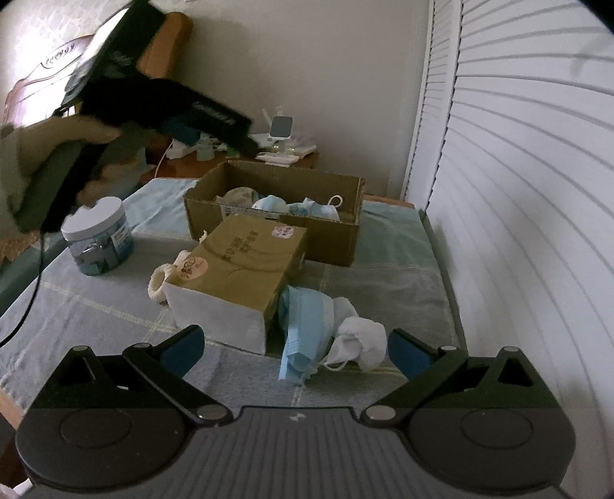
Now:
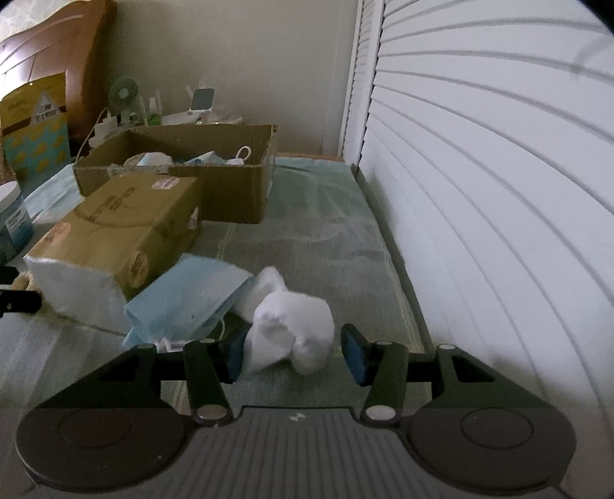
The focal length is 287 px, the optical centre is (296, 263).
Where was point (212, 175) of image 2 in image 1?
[317, 226]
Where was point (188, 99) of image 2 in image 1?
[265, 123]
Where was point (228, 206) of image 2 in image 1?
[327, 251]
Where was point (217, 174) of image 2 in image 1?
[321, 226]
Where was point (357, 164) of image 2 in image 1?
[425, 210]
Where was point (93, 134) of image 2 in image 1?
[171, 147]
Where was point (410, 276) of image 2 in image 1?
[462, 321]
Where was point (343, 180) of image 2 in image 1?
[415, 230]
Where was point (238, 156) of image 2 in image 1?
[330, 203]
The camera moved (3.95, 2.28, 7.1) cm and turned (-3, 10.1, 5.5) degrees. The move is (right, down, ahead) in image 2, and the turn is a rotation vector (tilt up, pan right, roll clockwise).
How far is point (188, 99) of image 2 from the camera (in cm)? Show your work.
Match in image 1: (265, 123)
Lens distortion: too large to triangulate
Estimated depth: about 82.7 cm
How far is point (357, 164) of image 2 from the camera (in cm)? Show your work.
Match in image 1: (425, 210)
Lens distortion: too large to triangulate
Estimated depth: about 47.4 cm
